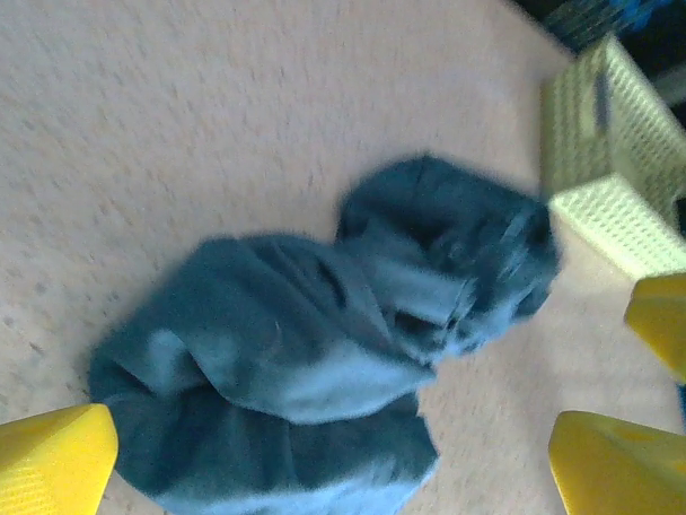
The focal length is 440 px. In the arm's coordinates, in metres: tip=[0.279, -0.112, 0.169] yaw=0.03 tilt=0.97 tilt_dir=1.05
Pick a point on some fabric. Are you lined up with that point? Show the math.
Fabric: pixel (258, 386)
Where the gripper would land if lowered straight down: (153, 417)
Offset right in the image ~ 0.028 m
Offset up in the image ~ 0.013 m
Image right, in the arm's axes = (cos(yaw), sin(yaw)) = (cos(0.03), sin(0.03)) = (1.000, 0.030)
Image up, in the arm's axes = (-sin(yaw), cos(yaw)) = (-0.030, 1.000)
Move = offset right * image right + offset up * image up = 0.028 * (1.000, 0.030) + 0.013 * (-0.030, 1.000) = (0.028, 0.014) m
Target = tip + move = (0.279, -0.112) + (0.028, 0.014) = (0.307, -0.098) m
Distance to move = sqrt(0.028**2 + 0.014**2) = 0.031 m
Lined up (within 0.02 m)? 0.031 >= 0.02, so no
